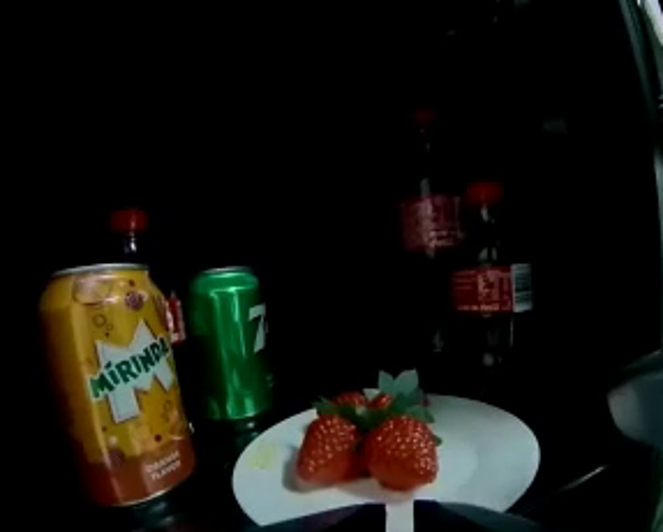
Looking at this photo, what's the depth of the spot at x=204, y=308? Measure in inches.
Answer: approx. 9.0 inches
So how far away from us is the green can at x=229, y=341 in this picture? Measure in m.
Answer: approx. 0.229 metres
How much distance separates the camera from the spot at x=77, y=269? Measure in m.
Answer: approx. 0.134 metres
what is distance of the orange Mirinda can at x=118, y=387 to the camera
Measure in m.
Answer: approx. 0.131 metres
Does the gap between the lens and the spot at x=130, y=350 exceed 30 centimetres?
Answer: no
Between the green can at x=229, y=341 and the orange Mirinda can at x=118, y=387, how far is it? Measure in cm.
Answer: approx. 10.0 centimetres
